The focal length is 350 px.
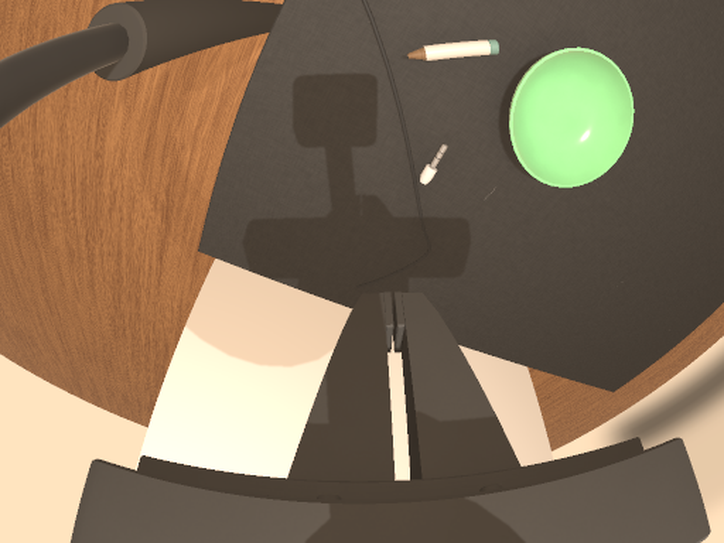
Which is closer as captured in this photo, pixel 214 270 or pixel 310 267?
pixel 310 267

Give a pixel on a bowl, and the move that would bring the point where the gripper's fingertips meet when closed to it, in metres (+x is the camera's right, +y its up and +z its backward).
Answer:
(570,118), offset (0.225, 0.185, -0.195)

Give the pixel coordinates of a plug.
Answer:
(431, 167)

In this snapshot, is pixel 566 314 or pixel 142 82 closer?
pixel 566 314

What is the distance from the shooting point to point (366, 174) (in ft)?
1.244

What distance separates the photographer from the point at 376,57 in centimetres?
29.1

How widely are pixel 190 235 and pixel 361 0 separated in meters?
1.546

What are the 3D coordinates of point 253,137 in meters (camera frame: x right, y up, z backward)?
(-0.118, 0.146, -0.347)

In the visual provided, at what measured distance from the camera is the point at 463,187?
1.271 feet

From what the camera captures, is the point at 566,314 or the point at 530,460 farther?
the point at 530,460

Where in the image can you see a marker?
[456, 50]

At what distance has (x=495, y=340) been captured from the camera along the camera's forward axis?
58.7cm

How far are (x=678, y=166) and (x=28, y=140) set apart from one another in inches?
93.37

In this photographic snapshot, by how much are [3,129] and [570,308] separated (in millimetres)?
2499

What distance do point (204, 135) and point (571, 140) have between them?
1.304m

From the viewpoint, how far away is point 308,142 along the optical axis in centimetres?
35.2

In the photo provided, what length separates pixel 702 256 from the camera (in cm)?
44.6

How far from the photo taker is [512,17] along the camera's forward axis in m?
0.253

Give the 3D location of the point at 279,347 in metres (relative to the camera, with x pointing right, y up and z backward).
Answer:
(-0.185, -0.169, -0.748)

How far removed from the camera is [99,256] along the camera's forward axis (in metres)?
1.632
